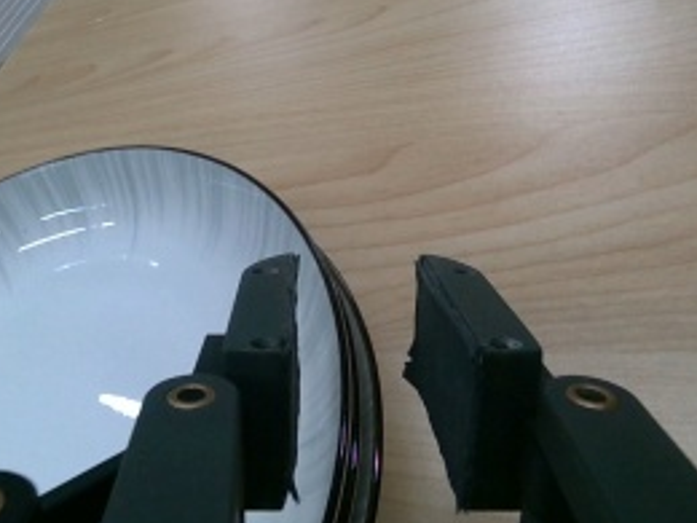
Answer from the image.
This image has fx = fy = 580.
range offset pixel 545,164 behind pixel 162,368 ... 0.030 m.
range to pixel 215,312 ... 0.165 m.
sensor-to-pixel 655,264 distance ... 0.165 m.
pixel 162,368 ↔ pixel 135,54 distance ... 0.220 m.
camera depth of pixel 135,54 ... 0.317 m.
nearest pick (pixel 387,213, pixel 261,52) ... Pixel 387,213.
3D dist pixel 387,213 to pixel 215,312 ... 0.069 m.
